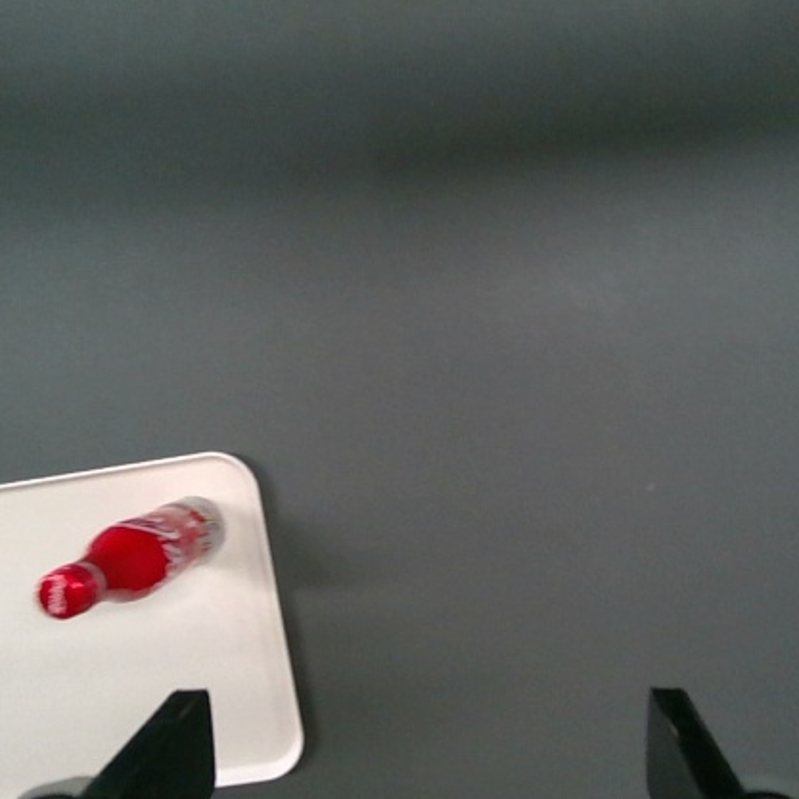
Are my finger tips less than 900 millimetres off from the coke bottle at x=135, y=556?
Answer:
yes
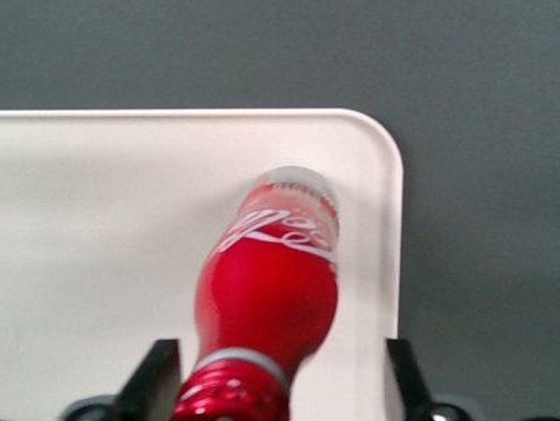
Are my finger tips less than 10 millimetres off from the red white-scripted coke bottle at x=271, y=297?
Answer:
no
